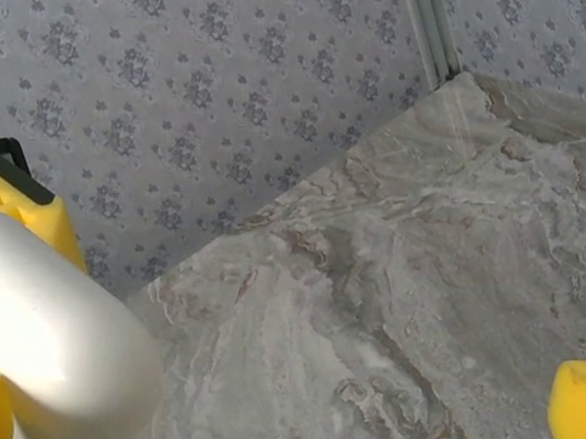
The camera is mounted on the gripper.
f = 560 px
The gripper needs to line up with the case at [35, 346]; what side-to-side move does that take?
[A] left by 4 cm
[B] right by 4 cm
A
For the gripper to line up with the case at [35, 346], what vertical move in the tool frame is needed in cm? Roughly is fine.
Up by 1 cm.
